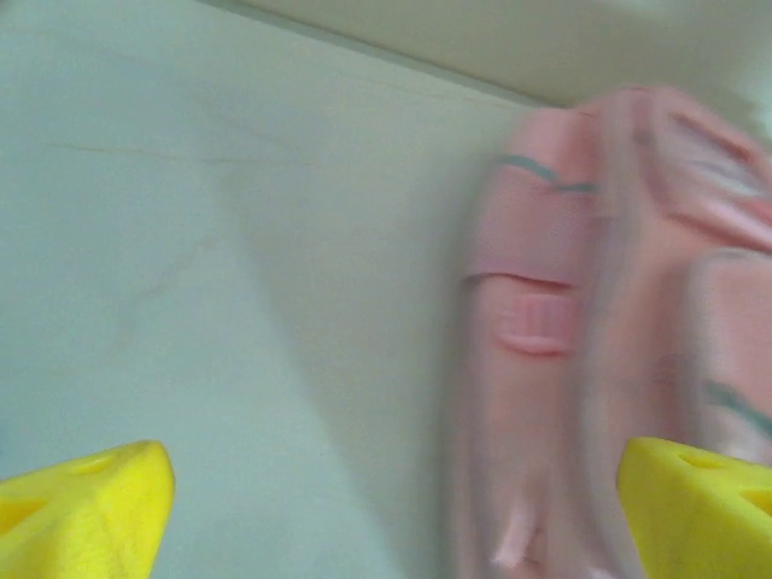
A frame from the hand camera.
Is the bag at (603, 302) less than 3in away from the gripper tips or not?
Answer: No
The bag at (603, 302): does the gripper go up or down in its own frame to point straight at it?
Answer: Down
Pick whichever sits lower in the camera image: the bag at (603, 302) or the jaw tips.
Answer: The jaw tips
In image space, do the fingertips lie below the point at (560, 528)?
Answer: No
